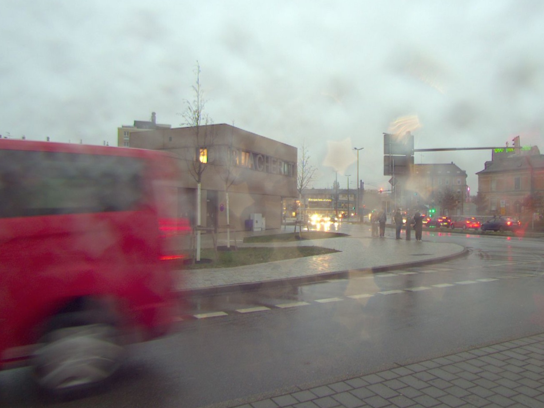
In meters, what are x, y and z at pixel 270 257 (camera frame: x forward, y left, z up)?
(14.00, 0.04, -1.64)

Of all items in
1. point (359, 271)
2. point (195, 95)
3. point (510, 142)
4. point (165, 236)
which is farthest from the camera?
point (510, 142)

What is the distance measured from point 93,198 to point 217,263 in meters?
8.60

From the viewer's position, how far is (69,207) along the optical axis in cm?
346

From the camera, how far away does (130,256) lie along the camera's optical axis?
371 cm

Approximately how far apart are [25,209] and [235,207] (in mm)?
29791

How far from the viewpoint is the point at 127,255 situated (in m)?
3.71

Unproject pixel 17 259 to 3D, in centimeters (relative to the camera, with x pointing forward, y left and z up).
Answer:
(325, 184, -39)

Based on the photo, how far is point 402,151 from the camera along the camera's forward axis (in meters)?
25.9

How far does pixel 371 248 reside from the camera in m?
16.1

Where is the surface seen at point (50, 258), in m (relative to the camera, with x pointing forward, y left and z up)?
(3.39, 1.67, -0.40)

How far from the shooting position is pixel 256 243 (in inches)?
815

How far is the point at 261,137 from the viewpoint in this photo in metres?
36.6

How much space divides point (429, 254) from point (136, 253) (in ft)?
38.5

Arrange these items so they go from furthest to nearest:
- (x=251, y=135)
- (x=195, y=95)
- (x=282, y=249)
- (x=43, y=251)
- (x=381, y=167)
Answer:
(x=251, y=135), (x=381, y=167), (x=282, y=249), (x=195, y=95), (x=43, y=251)

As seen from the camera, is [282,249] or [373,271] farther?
[282,249]

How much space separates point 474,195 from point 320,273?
55.7m

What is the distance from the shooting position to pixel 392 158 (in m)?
25.9

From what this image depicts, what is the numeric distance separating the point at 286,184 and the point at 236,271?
31108mm

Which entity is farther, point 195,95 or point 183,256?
point 195,95

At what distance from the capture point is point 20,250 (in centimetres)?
330

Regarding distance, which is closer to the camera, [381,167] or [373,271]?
[373,271]

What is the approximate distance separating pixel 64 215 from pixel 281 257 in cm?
1023
